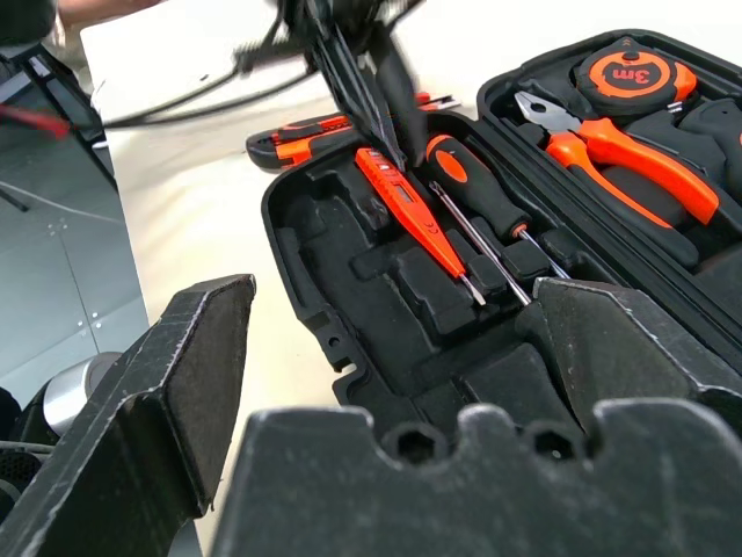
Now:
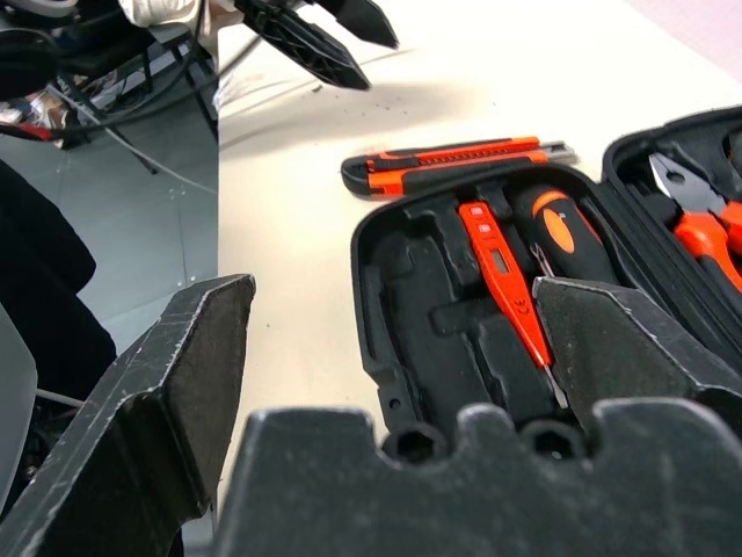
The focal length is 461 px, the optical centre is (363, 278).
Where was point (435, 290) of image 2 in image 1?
[351, 240]
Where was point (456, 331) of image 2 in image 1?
[377, 273]
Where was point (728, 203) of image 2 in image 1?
[583, 122]
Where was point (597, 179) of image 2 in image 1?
[475, 117]
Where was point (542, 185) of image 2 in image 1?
[429, 130]
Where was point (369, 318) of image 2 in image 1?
[293, 274]
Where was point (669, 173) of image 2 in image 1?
[532, 105]
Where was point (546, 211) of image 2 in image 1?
[437, 152]
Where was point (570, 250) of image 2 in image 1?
[464, 180]
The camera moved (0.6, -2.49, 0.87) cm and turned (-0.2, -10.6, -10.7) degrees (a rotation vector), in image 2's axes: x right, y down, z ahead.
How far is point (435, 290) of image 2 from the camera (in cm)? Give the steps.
In image 1: (351, 240)
Lens distortion: small
Without the rotation = (351, 240) rotated by (0.2, 10.6, 10.7) degrees = (444, 244)
Shift in y = 244 - 290 = -46 px
Pixels from centre = 244 - 278 = -34 px
Depth = (focal length * move down - pixels from centre * move ahead) / shift = (461 * (-2.49) - (-34) * 0.87) / (-46) = (-1147.89 - (-29.58)) / (-46) = -1118.31 / (-46) = 24.3 cm
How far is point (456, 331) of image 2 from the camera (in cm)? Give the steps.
In image 1: (377, 273)
Lens distortion: small
Without the rotation = (377, 273) rotated by (0.2, 10.6, 10.7) degrees = (464, 282)
Shift in y = 282 - 331 = -49 px
Pixels from centre = 282 - 278 = 4 px
Depth = (focal length * move down - pixels from centre * move ahead) / shift = (461 * (-2.49) - 4 * 0.87) / (-49) = (-1147.89 - 3.48) / (-49) = -1151.37 / (-49) = 23.5 cm
